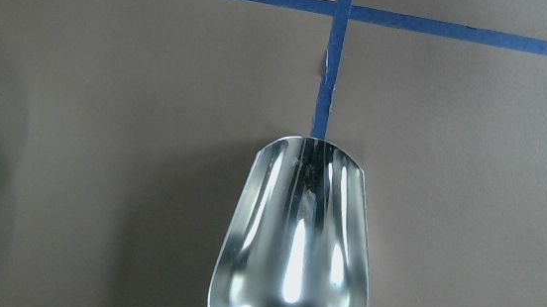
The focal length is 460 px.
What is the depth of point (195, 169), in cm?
31.7
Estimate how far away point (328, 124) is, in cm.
31.5
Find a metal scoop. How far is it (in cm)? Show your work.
Position in the image: (289, 285)
Endpoints: (225, 240), (366, 240)
Size in the image = 366 − 225 = 141 px
True size ≈ 9.2 cm
Depth = focal length × true size ÷ size in the image = 460 × 9.2 ÷ 141 = 30.0 cm
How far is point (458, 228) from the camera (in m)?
0.315
